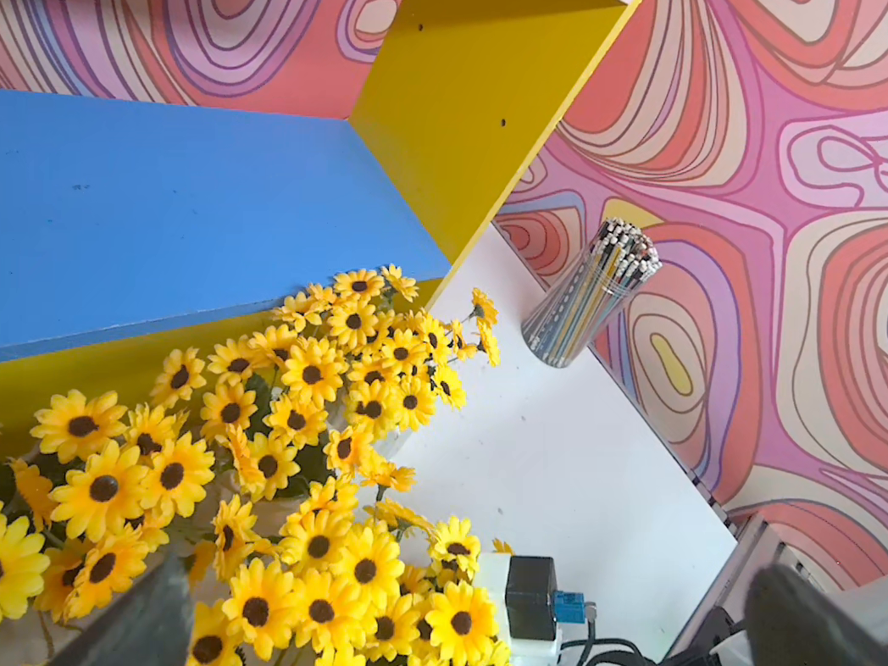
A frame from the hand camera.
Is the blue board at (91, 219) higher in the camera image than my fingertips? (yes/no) Yes
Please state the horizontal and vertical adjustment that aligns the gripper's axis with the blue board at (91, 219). 23.2 centimetres left, then 4.4 centimetres down
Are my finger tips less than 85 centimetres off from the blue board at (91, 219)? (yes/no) Yes
